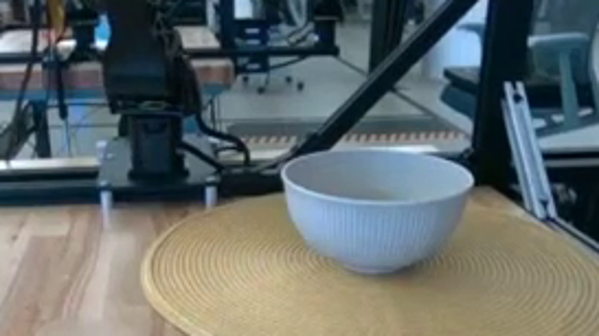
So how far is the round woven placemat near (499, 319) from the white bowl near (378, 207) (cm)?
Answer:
About 11.7 cm apart.
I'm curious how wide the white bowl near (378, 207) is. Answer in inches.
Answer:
5.2 in wide.
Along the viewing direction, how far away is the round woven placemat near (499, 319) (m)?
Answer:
Around 0.507 m.
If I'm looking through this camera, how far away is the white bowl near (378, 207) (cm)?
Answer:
Roughly 51.3 cm from the viewpoint.
